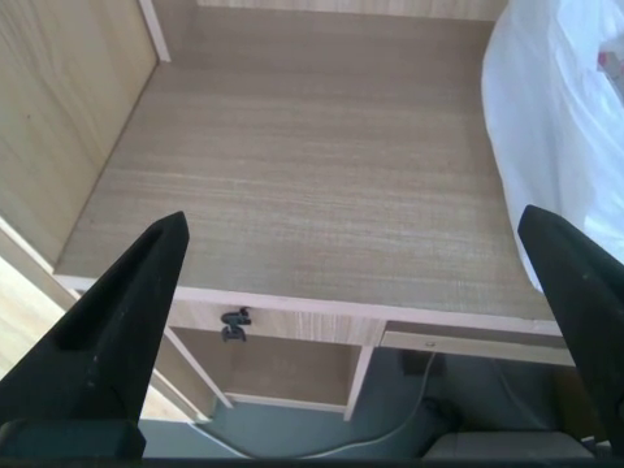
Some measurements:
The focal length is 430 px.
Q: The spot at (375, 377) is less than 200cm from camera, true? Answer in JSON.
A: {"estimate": true}
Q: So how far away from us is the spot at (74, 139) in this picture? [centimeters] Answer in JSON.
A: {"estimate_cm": 40.8}
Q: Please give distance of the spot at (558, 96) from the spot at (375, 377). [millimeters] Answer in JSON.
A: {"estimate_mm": 829}
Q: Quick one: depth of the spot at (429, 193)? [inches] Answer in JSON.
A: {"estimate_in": 17.6}
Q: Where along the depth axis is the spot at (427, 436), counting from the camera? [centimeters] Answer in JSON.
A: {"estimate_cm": 96.0}
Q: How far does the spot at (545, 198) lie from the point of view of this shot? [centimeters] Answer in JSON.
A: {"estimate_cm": 36.2}
